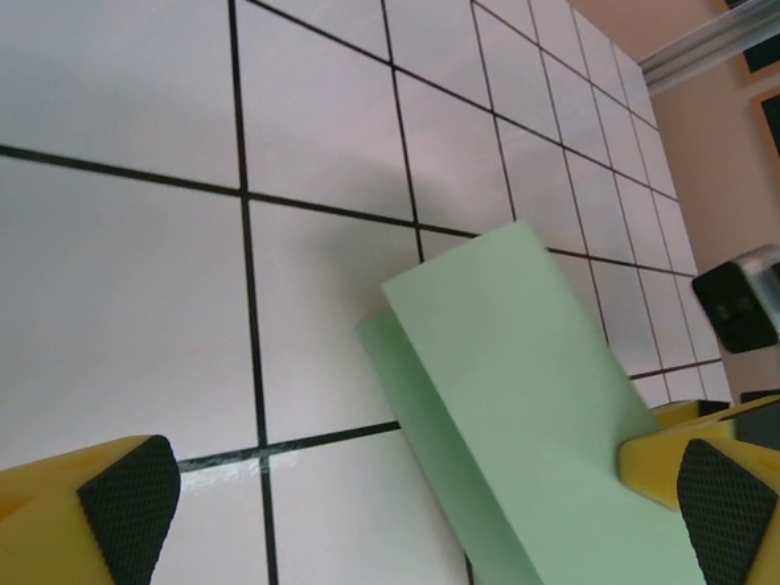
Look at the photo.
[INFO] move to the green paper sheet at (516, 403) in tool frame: right: 3.4 cm / down: 5.9 cm / forward: 8.5 cm
